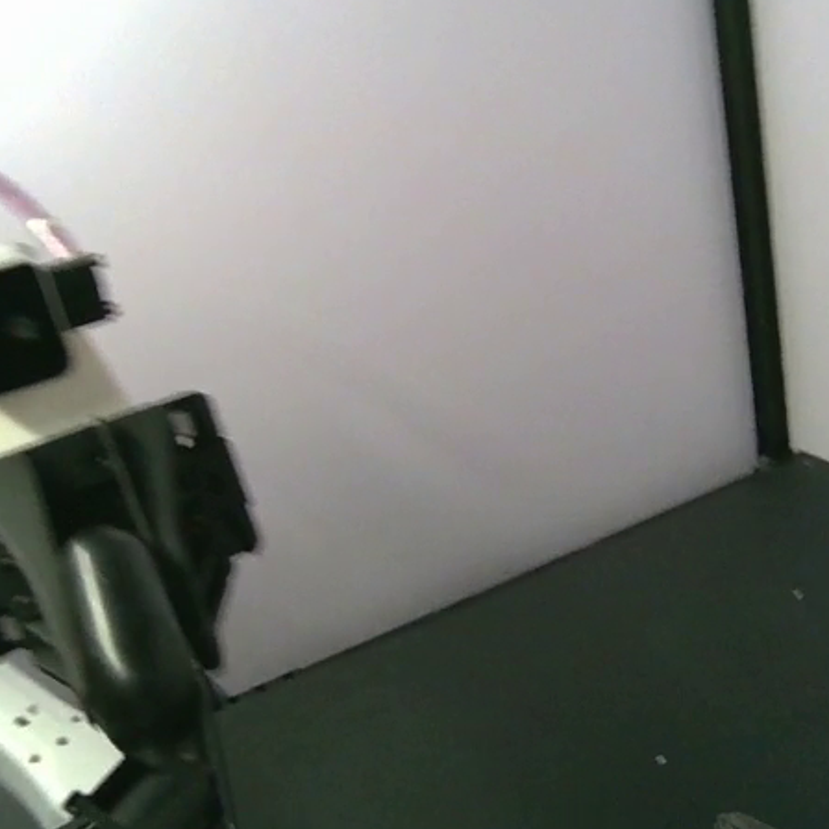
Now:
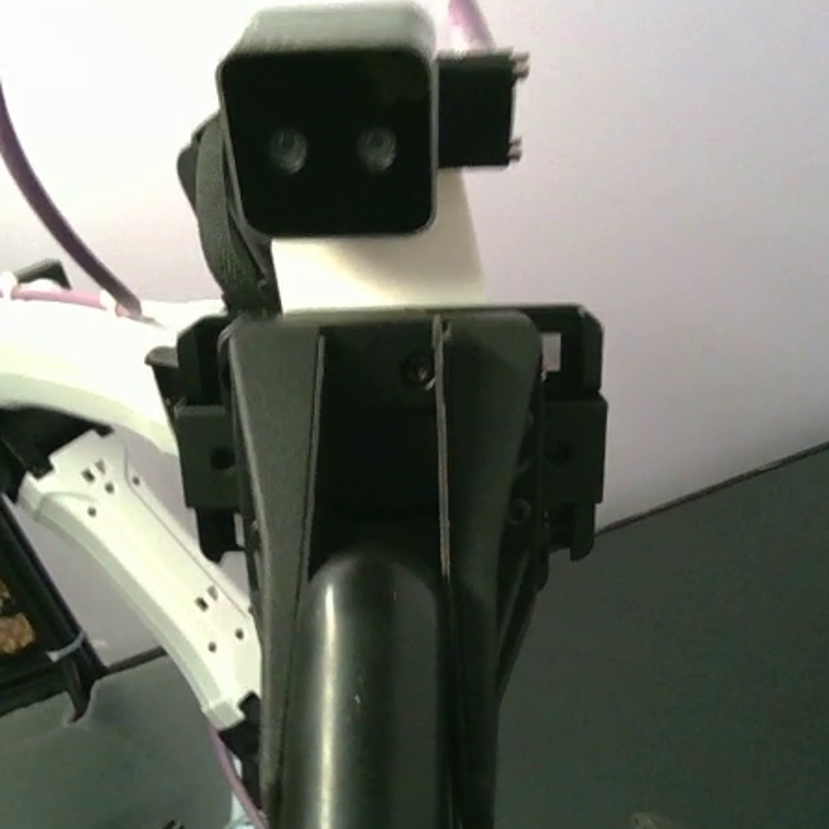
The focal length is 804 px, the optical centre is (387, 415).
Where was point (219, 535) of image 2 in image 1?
moved
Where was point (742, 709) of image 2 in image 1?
[571, 776]
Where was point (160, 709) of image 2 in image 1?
out of view
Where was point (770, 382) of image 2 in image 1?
[590, 468]
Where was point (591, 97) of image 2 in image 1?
[426, 212]
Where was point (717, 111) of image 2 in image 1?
[535, 230]
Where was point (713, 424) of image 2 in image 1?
[541, 508]
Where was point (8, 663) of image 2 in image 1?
out of view
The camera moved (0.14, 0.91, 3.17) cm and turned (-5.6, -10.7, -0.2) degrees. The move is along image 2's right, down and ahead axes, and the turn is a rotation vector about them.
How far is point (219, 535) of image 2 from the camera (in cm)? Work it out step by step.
Match in image 1: it moved, so can't triangulate
Depth ≈ 20.9 cm
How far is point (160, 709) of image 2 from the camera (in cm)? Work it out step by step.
Match in image 1: out of view, so can't triangulate
Depth ≈ 75.1 cm
